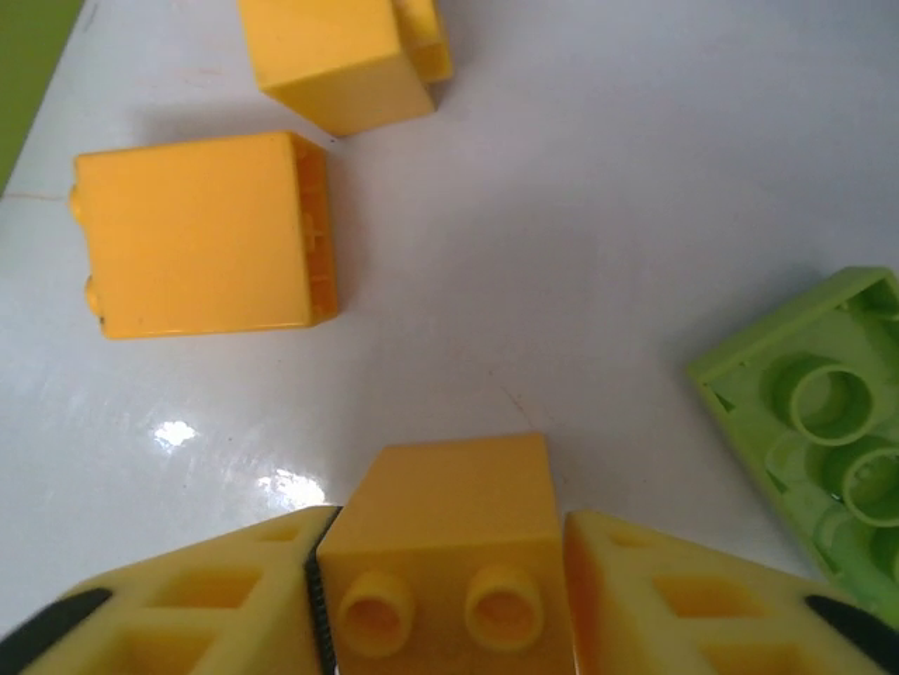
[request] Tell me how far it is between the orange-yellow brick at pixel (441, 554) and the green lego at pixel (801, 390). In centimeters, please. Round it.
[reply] 6
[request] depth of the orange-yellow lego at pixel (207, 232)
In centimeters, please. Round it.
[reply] 9
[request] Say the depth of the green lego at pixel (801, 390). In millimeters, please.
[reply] 87
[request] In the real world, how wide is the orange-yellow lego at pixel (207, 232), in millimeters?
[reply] 41
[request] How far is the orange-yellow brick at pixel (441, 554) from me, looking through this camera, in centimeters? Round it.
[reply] 7
